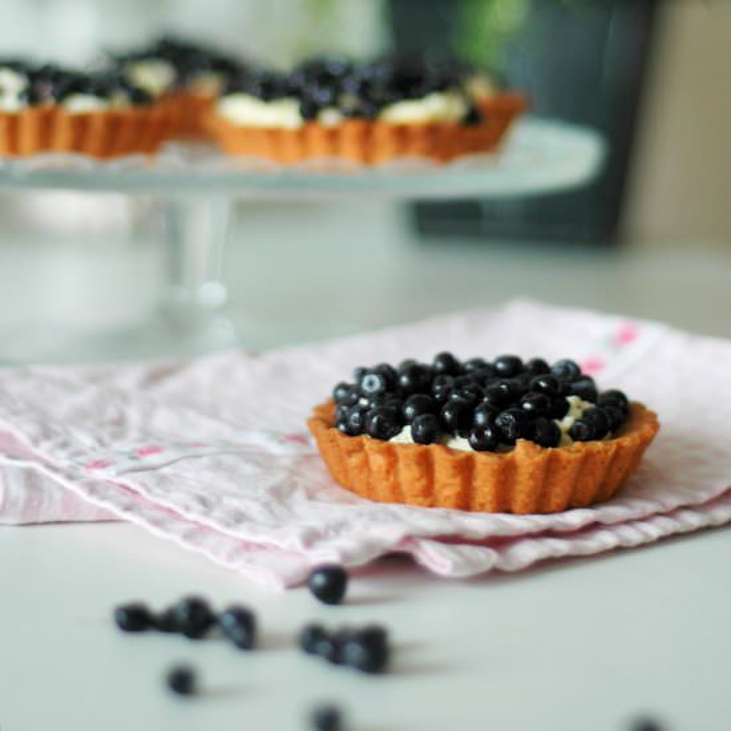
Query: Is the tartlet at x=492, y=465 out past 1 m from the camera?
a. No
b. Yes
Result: a
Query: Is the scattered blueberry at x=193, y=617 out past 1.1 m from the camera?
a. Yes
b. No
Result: b
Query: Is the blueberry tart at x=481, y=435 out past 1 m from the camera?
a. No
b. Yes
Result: a
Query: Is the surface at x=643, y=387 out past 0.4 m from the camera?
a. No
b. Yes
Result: b
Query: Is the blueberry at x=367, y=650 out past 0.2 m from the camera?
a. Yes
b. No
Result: a
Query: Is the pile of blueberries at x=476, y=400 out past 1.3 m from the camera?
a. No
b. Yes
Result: a
